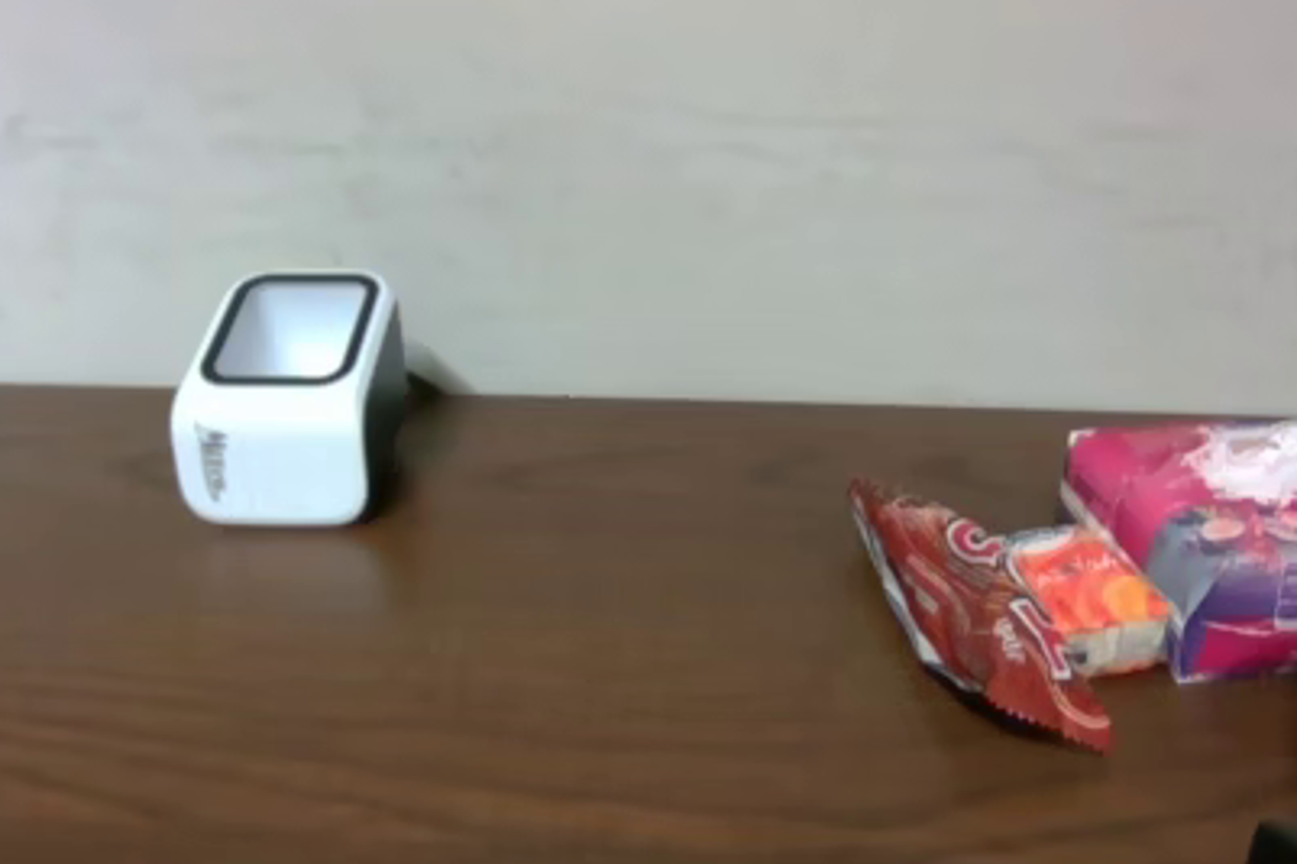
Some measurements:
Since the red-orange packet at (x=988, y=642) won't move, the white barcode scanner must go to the right in the image to meet it.
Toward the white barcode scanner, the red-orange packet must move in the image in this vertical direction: up.
